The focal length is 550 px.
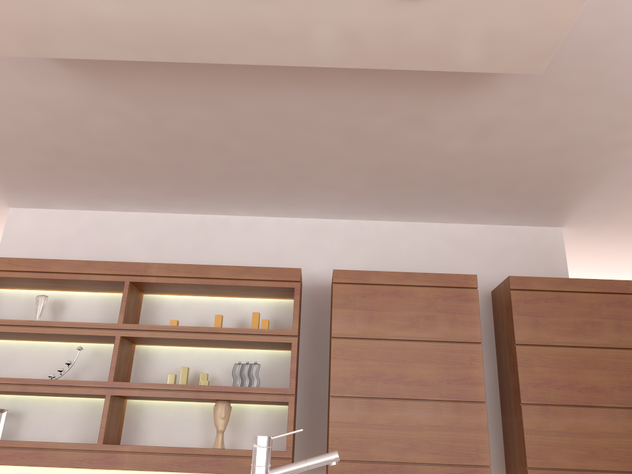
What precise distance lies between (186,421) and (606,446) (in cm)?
244

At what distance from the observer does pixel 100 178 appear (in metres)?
3.47

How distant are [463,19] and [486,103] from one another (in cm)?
76

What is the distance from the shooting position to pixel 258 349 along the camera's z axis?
354cm

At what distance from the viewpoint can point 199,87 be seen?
2555 millimetres

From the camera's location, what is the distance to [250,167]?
326cm

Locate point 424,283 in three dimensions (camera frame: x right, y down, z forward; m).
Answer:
(0.67, 0.29, 3.40)

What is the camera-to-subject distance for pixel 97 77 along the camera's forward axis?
251 cm

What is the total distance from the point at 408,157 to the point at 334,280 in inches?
34.8

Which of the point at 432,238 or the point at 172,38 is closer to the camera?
the point at 172,38

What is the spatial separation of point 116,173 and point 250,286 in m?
1.09

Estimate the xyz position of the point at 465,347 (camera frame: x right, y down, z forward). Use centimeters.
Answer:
(89, 66, 326)

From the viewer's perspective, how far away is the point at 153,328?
129 inches

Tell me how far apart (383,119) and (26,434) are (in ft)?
9.31

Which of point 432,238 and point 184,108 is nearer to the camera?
point 184,108

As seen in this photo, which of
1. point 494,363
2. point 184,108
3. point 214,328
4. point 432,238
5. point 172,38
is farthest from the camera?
point 432,238

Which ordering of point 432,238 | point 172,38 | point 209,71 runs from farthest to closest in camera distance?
point 432,238, point 209,71, point 172,38

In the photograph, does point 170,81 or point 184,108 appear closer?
point 170,81

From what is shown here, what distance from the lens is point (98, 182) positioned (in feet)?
11.6

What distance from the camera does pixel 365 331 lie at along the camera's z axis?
329 centimetres

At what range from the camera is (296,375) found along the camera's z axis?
328 centimetres

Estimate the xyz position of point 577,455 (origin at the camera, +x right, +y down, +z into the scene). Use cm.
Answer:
(145, 122, 304)

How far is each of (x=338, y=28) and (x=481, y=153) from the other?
1.37 metres
